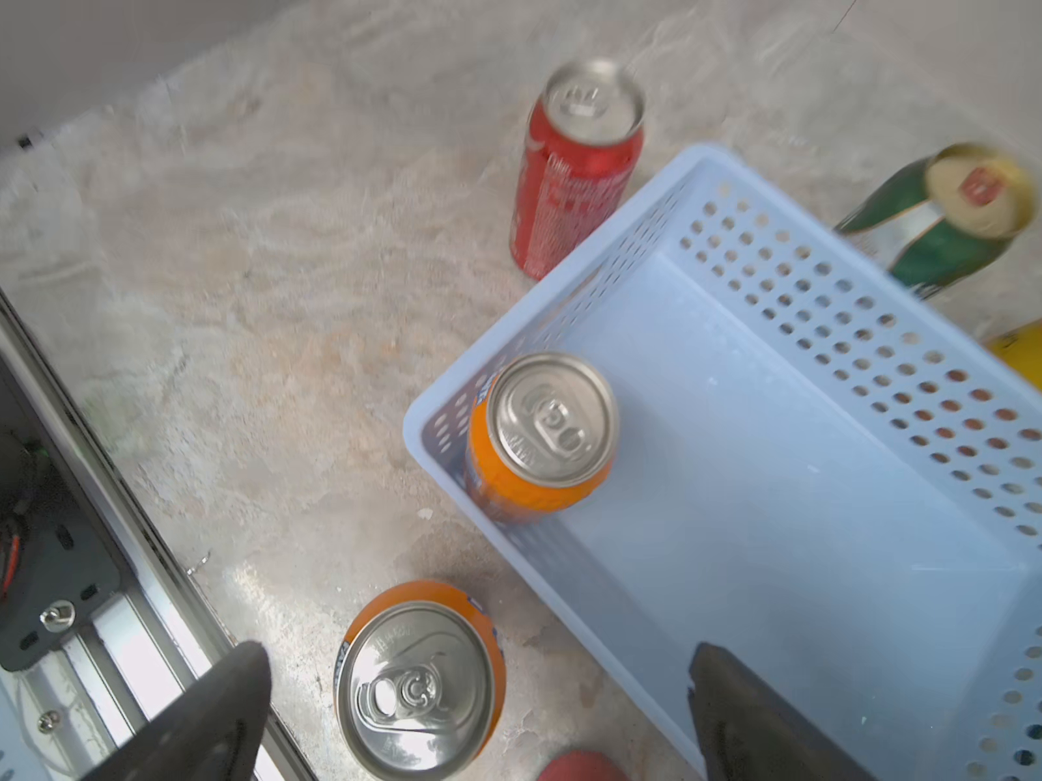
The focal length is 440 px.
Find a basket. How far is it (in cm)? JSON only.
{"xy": [856, 513], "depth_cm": 28.5}
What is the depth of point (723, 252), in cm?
30.2
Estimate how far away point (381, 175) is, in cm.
35.7
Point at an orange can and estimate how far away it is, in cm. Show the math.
Pixel: (543, 435)
Edge pixels: (469, 430), (616, 445)
Size in the image = sqrt((616 - 469)^2 + (445 - 430)^2) = 148 px
Physical size ≈ 5.9 cm
Distance = focal length * physical size / size in the image = 440 * 5.9 / 148 = 17.5 cm
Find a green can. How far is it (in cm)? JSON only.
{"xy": [942, 218], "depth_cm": 22.2}
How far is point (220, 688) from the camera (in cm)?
7.6
